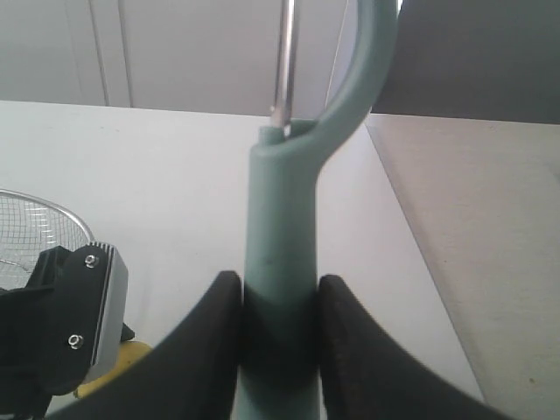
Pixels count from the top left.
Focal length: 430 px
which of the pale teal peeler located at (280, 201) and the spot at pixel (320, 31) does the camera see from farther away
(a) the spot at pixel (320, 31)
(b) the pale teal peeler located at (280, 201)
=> a
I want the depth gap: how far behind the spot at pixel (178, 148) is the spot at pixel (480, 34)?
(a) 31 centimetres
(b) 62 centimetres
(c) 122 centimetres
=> a
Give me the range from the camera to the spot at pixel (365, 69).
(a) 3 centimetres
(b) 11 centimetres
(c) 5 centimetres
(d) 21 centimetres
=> b
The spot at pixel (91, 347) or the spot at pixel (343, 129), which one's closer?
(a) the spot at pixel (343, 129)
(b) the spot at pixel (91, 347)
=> a
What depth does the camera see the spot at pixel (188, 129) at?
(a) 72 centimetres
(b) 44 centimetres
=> a
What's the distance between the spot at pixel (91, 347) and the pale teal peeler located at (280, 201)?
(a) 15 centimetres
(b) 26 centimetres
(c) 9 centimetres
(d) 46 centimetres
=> a
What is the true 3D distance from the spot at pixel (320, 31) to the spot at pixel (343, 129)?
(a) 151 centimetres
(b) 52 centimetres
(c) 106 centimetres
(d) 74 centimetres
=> c
